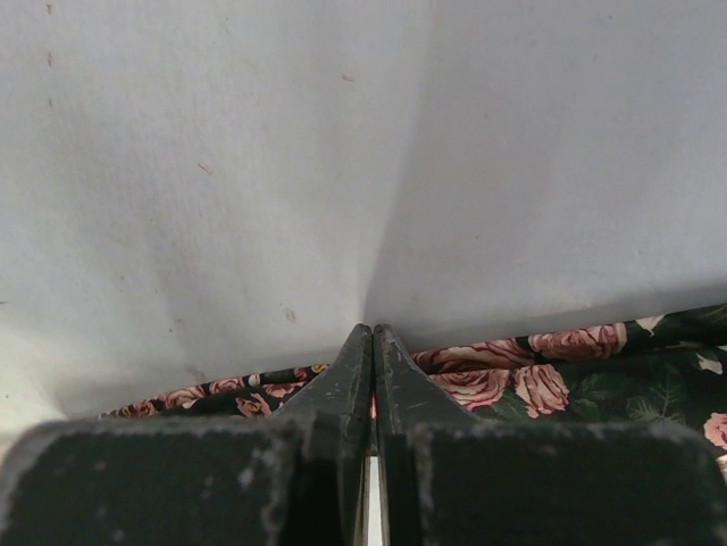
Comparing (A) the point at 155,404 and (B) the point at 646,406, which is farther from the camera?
(A) the point at 155,404

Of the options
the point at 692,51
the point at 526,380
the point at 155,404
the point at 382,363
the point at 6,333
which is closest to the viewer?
the point at 692,51

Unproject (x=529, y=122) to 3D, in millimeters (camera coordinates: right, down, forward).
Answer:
(35, -31, 100)

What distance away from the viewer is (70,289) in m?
0.212

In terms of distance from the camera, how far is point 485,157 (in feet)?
0.354

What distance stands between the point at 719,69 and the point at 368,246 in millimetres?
85

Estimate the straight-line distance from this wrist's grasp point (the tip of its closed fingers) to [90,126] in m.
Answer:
0.108

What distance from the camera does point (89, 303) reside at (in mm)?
212

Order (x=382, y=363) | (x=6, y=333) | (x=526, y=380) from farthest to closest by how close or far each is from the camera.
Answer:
(x=6, y=333)
(x=526, y=380)
(x=382, y=363)

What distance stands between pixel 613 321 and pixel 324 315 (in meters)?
0.083

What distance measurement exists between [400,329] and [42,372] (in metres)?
0.231

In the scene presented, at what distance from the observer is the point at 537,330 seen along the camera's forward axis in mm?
127

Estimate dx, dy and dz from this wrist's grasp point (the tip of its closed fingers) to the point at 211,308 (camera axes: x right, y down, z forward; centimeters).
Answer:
(-5.8, -0.5, 3.0)

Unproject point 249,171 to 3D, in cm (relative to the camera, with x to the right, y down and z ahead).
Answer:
(-3.2, -2.8, 13.7)

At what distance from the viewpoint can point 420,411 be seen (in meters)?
0.081

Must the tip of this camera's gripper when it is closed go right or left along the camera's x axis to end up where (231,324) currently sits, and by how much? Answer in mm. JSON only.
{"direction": "left", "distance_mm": 51}

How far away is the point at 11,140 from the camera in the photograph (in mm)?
172

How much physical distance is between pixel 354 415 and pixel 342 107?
72 mm

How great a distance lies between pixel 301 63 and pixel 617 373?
10.4 centimetres

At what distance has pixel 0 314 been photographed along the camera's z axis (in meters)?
0.255

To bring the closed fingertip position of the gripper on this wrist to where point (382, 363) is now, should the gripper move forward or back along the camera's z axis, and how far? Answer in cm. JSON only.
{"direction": "back", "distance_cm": 4.2}

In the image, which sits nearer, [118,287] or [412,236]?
[412,236]

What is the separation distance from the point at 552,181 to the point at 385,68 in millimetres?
44

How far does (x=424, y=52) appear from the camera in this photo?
0.333 ft

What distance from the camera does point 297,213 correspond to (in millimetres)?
138

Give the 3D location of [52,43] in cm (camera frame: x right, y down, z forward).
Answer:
(-8.9, -6.6, 14.1)

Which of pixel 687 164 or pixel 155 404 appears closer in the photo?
pixel 687 164
